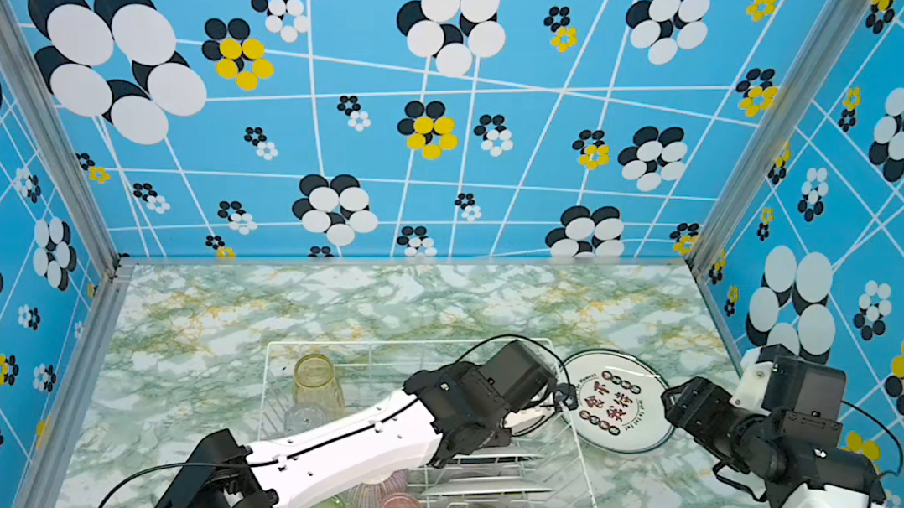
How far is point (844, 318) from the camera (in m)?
0.898
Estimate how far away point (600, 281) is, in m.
1.195
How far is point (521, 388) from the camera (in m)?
0.636
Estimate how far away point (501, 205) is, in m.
1.173
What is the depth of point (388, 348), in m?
1.097
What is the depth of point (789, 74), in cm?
95.4
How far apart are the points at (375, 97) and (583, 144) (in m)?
0.373
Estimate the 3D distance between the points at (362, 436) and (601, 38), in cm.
73.6
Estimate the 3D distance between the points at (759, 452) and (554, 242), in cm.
70.9
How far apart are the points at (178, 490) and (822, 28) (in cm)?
105.3
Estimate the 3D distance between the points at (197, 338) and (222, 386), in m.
0.125
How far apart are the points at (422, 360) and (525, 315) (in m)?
0.227
